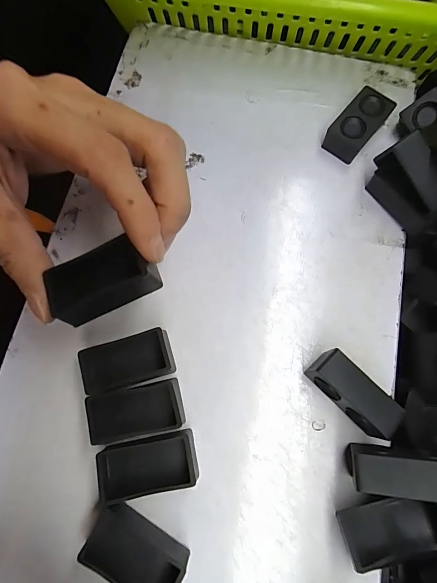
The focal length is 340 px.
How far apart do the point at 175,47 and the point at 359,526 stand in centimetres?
30.0

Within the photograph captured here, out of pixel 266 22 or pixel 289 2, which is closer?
pixel 289 2

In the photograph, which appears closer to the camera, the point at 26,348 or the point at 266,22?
the point at 26,348

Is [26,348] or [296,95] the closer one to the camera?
[26,348]

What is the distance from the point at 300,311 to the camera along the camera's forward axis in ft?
0.619

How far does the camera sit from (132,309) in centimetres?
18.3

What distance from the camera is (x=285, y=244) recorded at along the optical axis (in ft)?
0.649

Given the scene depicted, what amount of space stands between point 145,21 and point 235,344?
0.766 feet

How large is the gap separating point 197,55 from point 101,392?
0.740ft

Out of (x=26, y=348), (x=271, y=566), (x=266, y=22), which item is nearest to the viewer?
(x=271, y=566)

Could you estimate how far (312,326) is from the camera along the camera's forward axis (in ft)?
0.612

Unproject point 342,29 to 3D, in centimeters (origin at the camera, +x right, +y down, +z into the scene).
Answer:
(8.0, -17.0, 22.0)

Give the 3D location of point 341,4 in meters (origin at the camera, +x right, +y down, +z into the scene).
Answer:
(0.067, -0.156, 0.184)

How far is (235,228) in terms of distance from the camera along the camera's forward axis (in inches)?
7.91

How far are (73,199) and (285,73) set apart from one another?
16.4 centimetres

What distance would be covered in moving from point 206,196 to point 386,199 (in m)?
0.106

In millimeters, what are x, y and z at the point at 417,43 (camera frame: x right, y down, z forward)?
(129, -161, 220)

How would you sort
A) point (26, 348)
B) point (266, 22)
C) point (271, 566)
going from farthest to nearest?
point (266, 22) > point (26, 348) > point (271, 566)

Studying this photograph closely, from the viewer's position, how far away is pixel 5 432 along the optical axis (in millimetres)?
175

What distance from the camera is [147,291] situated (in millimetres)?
143

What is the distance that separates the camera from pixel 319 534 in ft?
0.529

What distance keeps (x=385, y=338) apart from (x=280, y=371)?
0.060 metres

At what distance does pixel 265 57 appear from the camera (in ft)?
0.773
